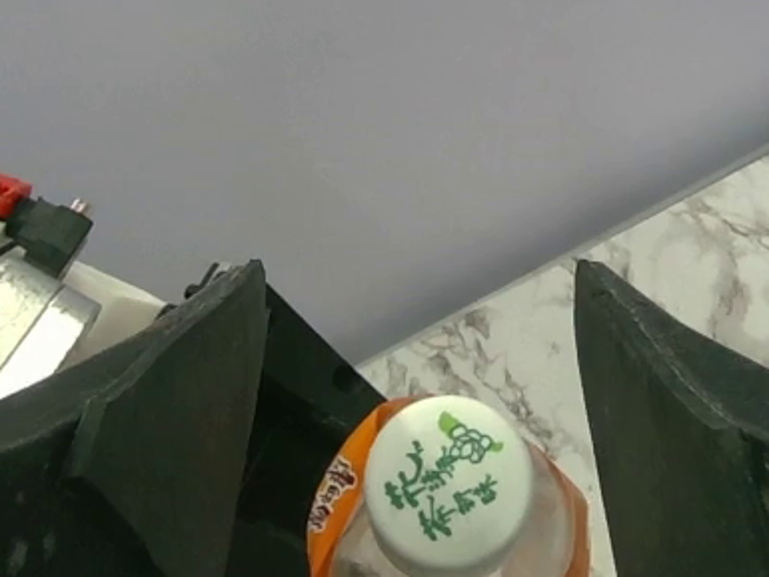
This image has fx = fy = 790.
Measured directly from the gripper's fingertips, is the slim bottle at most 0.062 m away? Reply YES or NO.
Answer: YES
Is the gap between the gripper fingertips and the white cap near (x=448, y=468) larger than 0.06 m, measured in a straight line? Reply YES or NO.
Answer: NO
